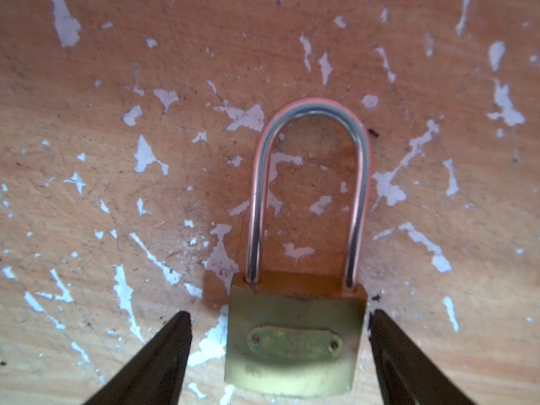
If paint floods the photo upward from the bottom, does the shackle stay clear of it longer than the padlock?
Options: yes | no
Answer:
yes
In top-left-origin pixel coordinates, is the y of the padlock minus the y of the shackle negative or positive?
Options: negative | positive
Answer:
positive
